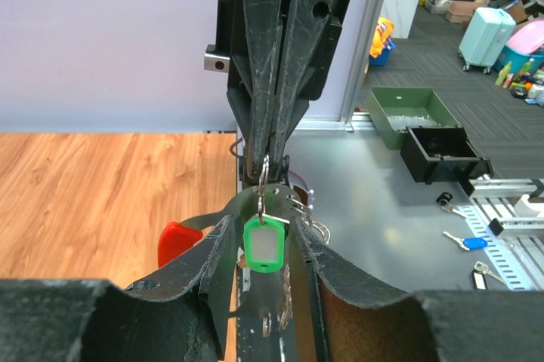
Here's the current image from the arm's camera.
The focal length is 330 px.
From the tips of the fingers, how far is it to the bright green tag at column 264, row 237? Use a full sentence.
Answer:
The Euclidean distance from the gripper fingertips to the bright green tag at column 264, row 237 is 0.4 in.
